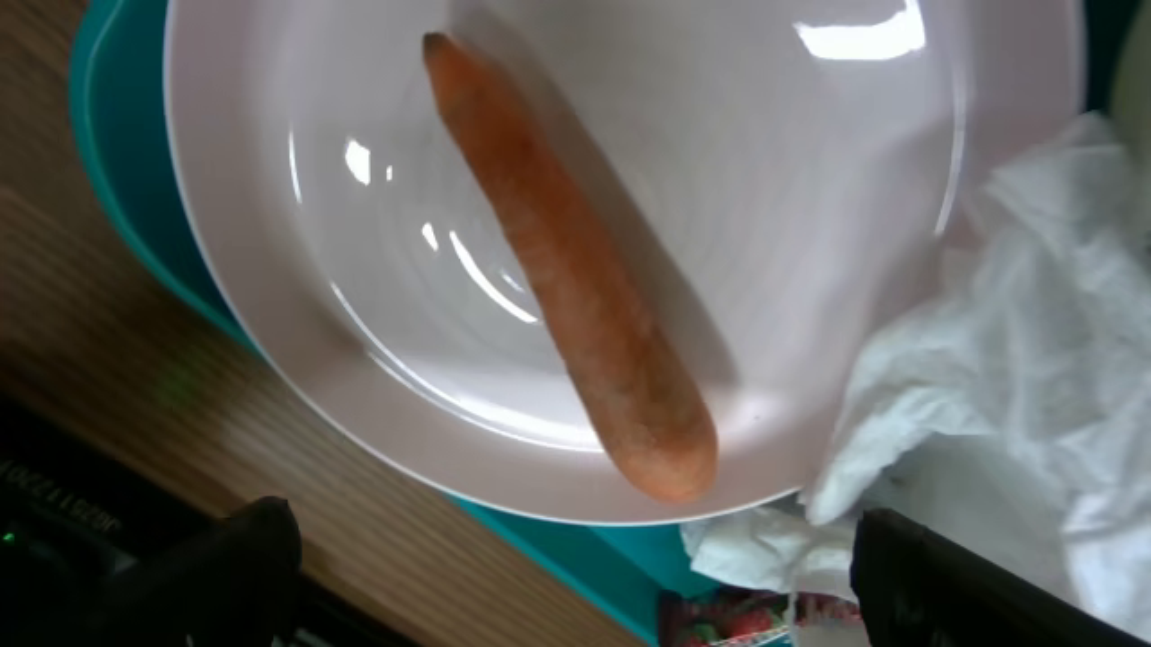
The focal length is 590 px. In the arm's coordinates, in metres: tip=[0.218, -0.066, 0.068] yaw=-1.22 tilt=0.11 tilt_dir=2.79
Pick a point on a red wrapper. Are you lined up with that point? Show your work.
Red wrapper: pixel (731, 617)
Where the gripper would land: (589, 359)
Error right in the image ≈ 0.045 m
Error up in the image ≈ -0.090 m
Image right, in the arm's axes = (cos(yaw), sin(yaw)) = (cos(-1.22), sin(-1.22)) = (0.344, -0.939)
Image up, in the arm's axes = (-sin(yaw), cos(yaw)) = (0.939, 0.344)
Move = error right × image right + error up × image up = 0.045 × (0.344, -0.939) + (-0.090) × (0.939, 0.344) = (-0.069, -0.073) m
Target = tip + move = (0.218, -0.066) + (-0.069, -0.073) = (0.149, -0.139) m
Distance to move = √((-0.069)² + (-0.073)²) = 0.100 m
Lined up (within 0.02 m)? 0.100 ≥ 0.02, so no
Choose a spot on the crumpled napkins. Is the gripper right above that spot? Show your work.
Crumpled napkins: pixel (1008, 342)
Where the gripper would land: (589, 359)
Error right in the image ≈ 0.084 m
Error up in the image ≈ 0.016 m
Image right, in the arm's axes = (cos(yaw), sin(yaw)) = (cos(-1.22), sin(-1.22)) = (0.344, -0.939)
Image up, in the arm's axes = (-sin(yaw), cos(yaw)) = (0.939, 0.344)
Move = error right × image right + error up × image up = 0.084 × (0.344, -0.939) + 0.016 × (0.939, 0.344) = (0.044, -0.073) m
Target = tip + move = (0.218, -0.066) + (0.044, -0.073) = (0.262, -0.139) m
Distance to move = √(0.044² + (-0.073)²) = 0.085 m
Lined up (within 0.02 m)? 0.085 ≥ 0.02, so no
